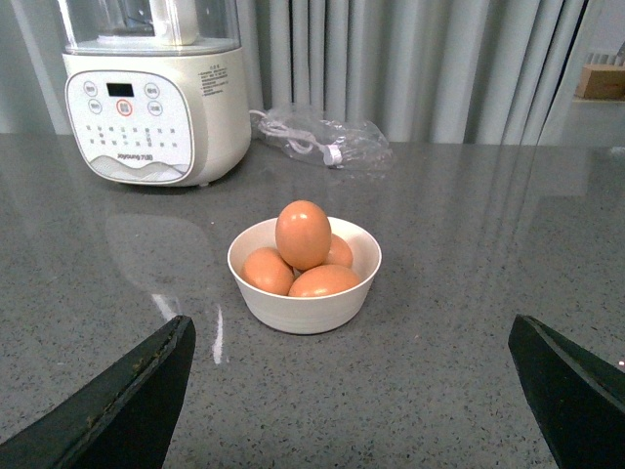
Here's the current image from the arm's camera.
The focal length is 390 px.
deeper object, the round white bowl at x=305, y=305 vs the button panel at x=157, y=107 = the button panel
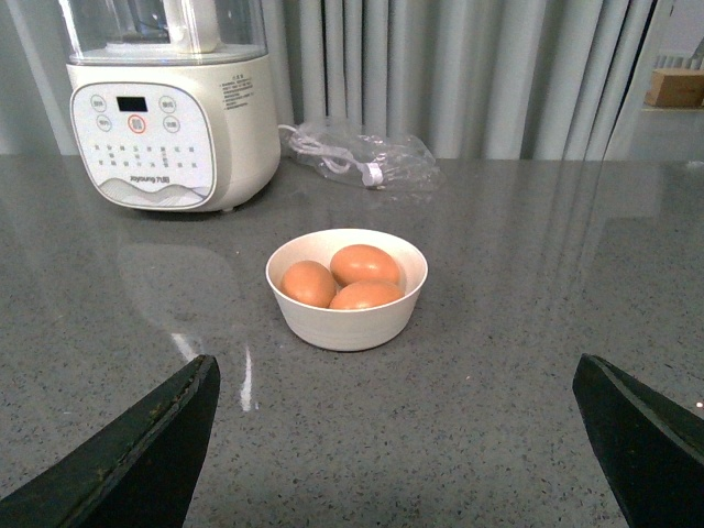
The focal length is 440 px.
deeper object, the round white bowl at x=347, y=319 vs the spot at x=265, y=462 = the round white bowl at x=347, y=319
